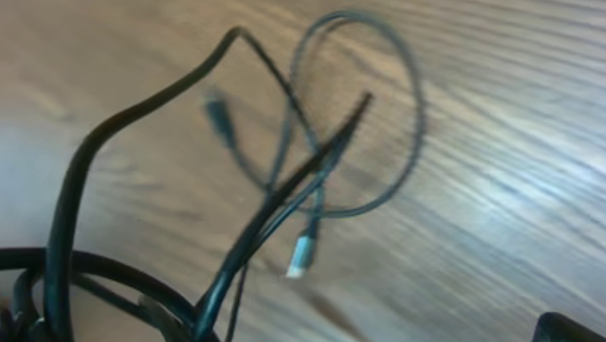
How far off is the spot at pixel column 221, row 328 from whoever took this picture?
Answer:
I'd estimate 0.369 meters.
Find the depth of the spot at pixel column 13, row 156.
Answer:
0.499 meters or so.
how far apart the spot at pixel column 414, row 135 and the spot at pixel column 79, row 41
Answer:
I'd say 0.336 meters.
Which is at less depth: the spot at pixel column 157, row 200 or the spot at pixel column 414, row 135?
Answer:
It's the spot at pixel column 414, row 135.
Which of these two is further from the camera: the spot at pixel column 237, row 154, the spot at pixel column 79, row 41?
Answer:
The spot at pixel column 79, row 41, I'd say.
